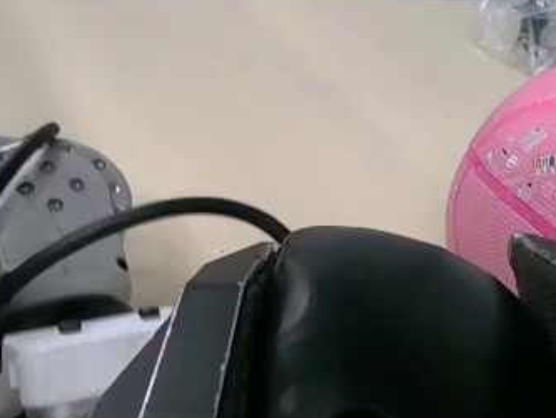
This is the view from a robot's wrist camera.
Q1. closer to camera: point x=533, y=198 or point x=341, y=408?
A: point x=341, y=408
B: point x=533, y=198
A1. A

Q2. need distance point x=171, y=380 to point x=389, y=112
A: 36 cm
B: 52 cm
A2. B

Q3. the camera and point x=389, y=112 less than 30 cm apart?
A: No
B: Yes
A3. A

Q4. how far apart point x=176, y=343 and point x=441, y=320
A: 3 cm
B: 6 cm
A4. A

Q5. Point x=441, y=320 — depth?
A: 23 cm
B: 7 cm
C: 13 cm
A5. B

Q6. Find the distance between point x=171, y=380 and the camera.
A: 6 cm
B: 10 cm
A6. A

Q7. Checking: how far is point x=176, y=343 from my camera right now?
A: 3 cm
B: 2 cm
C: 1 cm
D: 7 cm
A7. D

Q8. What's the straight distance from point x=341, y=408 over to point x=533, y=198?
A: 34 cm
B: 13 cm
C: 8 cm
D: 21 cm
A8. D

